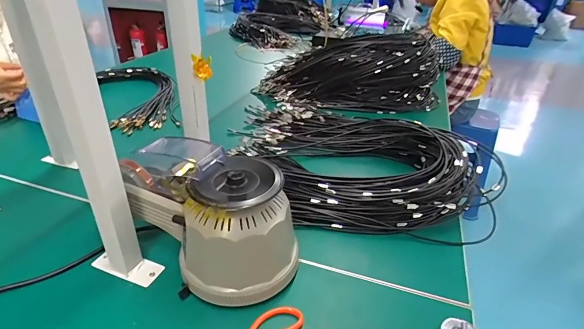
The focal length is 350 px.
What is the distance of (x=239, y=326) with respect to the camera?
1.392ft

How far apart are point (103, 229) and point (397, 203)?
0.430m

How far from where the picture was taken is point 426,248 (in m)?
0.556

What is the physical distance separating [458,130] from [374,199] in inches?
50.82

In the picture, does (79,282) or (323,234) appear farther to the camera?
(323,234)

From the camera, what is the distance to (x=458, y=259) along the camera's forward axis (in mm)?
552

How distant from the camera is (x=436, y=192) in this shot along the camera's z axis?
56.9 centimetres

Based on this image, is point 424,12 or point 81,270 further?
point 424,12

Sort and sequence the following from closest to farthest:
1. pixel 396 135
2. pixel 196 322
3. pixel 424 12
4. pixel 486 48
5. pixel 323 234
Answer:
pixel 196 322
pixel 323 234
pixel 396 135
pixel 486 48
pixel 424 12

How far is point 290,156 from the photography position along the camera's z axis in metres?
0.785

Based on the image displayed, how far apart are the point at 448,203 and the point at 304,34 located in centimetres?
171.5

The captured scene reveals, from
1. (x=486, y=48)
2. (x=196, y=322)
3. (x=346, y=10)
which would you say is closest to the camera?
(x=196, y=322)

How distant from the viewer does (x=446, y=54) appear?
1.423 metres

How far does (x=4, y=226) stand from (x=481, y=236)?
2.566ft

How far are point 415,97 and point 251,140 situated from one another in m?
0.564

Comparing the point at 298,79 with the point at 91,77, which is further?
the point at 298,79

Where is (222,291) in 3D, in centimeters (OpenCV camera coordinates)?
(-8.6, 15.7, 42.8)

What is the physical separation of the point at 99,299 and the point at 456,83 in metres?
1.558

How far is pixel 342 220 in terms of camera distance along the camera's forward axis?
57.0 centimetres

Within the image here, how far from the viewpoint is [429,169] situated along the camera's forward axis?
62.0 centimetres

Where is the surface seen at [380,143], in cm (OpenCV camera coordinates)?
(20.3, -4.8, 79.3)

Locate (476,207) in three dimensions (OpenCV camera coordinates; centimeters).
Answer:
(31.0, 7.3, 58.2)

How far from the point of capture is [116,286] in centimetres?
46.5
